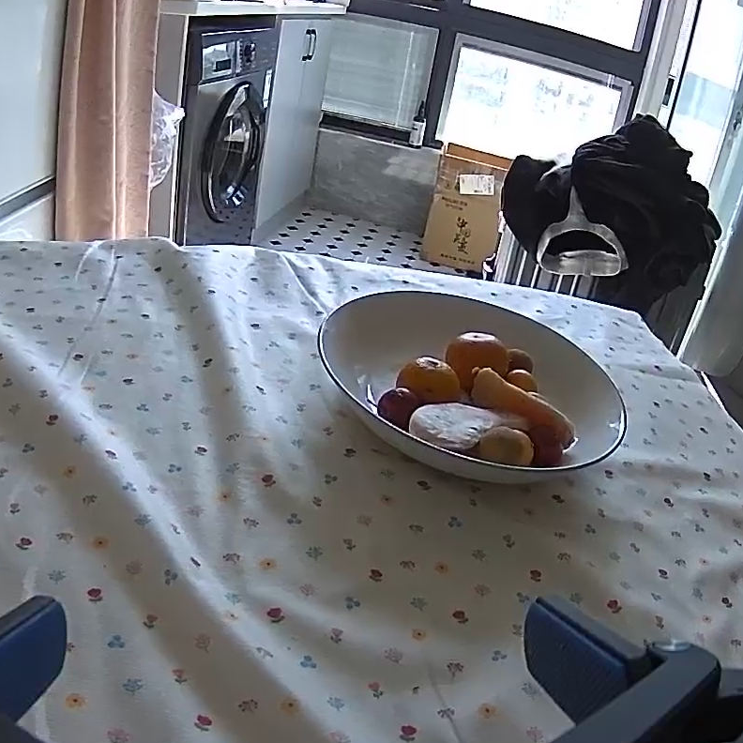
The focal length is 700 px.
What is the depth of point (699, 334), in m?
1.336
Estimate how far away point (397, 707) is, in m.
0.278
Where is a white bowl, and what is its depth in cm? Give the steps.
Position in the image: (371, 333)
Endpoints: (318, 338), (621, 439)
Apparent size = √((621 - 318)² + (439 - 338)²) = 319 px
Real size ≈ 20.4 cm
Distance = focal length · real size / apparent size = 700 · 20.4 / 319 = 44.8 cm
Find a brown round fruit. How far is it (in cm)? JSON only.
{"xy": [401, 397], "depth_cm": 41.5}
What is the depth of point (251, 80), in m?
1.928
